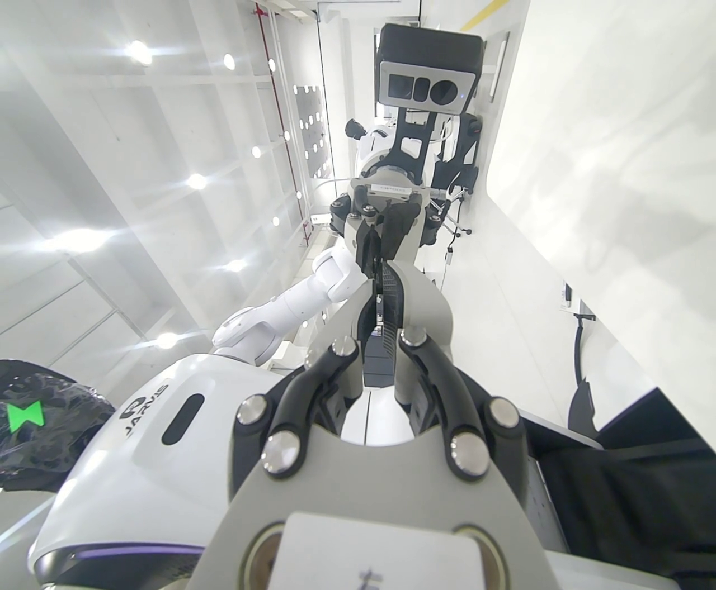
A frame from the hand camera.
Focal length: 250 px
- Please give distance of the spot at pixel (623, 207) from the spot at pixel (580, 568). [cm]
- 48.1 cm.
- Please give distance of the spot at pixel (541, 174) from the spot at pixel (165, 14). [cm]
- 654.2 cm.
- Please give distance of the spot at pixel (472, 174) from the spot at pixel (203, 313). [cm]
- 550.3 cm.
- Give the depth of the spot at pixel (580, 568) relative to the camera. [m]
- 0.339 m.
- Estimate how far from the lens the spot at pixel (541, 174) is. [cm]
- 38.9 cm.
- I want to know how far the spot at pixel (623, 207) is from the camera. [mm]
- 249 mm.
